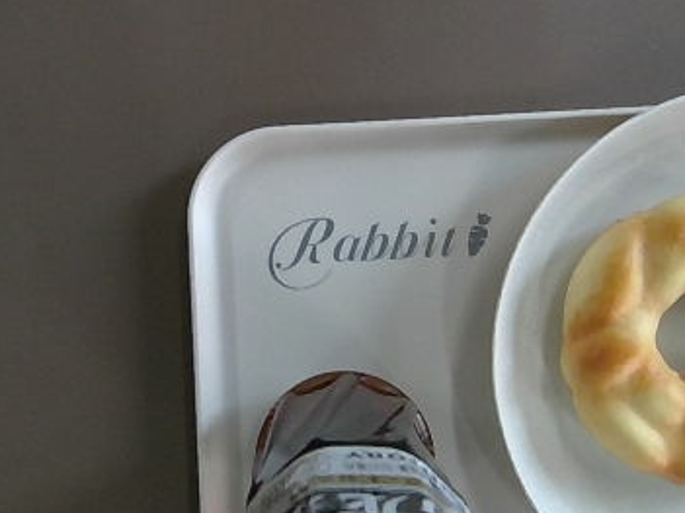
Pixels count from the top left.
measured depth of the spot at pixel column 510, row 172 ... 357 mm
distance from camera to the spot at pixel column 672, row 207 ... 337 mm
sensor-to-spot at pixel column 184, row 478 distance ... 357 mm
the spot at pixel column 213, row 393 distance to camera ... 353 mm
